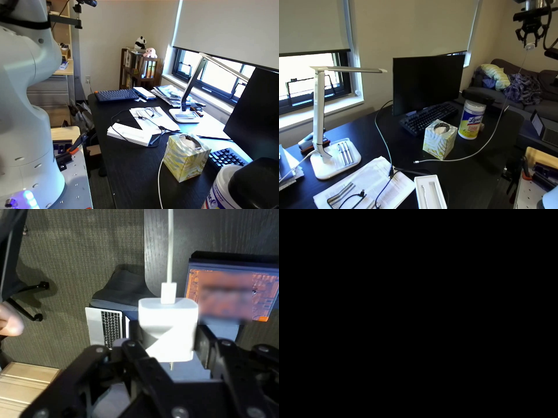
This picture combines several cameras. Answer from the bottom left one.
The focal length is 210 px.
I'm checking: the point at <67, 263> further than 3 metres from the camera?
Nope.
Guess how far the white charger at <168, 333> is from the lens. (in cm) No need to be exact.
It's 16 centimetres away.
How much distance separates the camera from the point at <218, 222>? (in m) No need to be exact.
About 0.56 metres from the camera.
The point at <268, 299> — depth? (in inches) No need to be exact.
I'd estimate 23 inches.
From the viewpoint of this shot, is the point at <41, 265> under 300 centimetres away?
Yep.
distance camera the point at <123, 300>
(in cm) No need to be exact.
114 centimetres from the camera.
